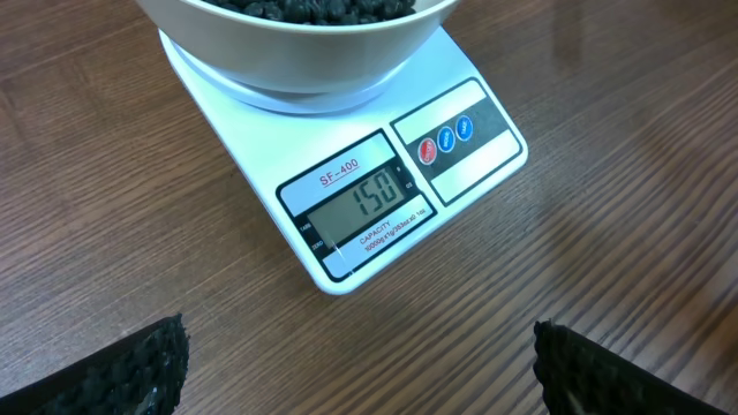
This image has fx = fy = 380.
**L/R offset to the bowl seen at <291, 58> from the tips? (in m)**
left 0.028

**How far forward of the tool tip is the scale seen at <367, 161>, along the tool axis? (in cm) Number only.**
11.8

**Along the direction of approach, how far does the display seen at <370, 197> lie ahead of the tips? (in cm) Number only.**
10.8

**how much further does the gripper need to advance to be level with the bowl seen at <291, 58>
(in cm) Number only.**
7.1

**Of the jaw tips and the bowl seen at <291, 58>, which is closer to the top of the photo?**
The bowl seen at <291, 58>

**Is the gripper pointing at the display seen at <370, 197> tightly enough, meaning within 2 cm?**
Yes

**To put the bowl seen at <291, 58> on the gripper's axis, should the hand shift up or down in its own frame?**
up

